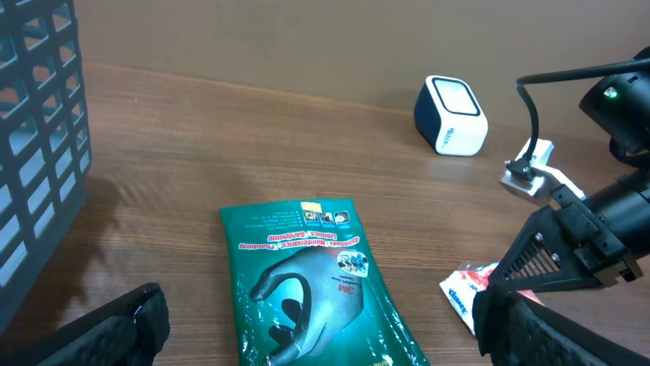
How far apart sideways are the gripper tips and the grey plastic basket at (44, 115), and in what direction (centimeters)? Left: 19.9 cm
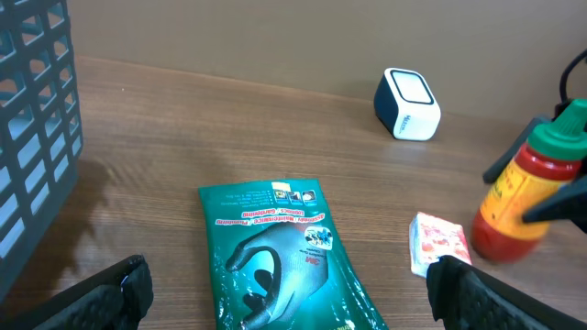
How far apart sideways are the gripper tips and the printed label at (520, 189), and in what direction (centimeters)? Right: 21.6 cm
